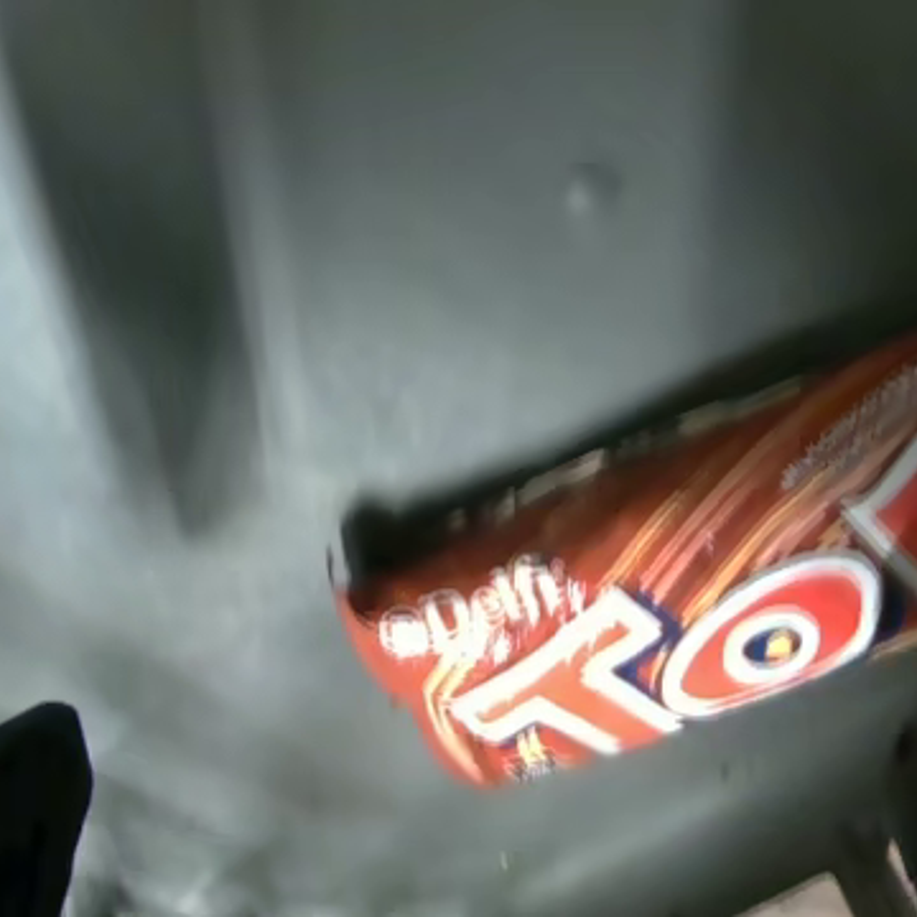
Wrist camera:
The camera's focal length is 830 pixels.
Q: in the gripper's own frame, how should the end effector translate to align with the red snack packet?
right by 1.8 inches; up by 0.9 inches
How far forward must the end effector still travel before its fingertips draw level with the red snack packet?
0.7 inches
